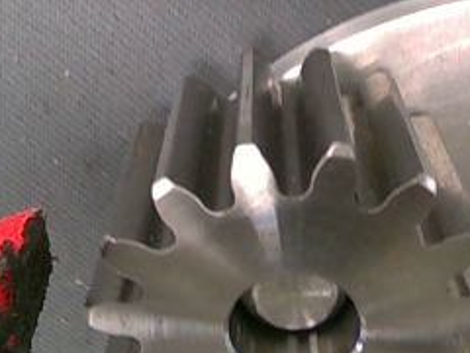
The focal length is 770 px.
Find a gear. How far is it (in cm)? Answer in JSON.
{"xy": [296, 277], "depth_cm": 8.9}
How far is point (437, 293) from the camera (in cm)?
8.8
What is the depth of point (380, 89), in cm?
10.9
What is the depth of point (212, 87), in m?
0.123
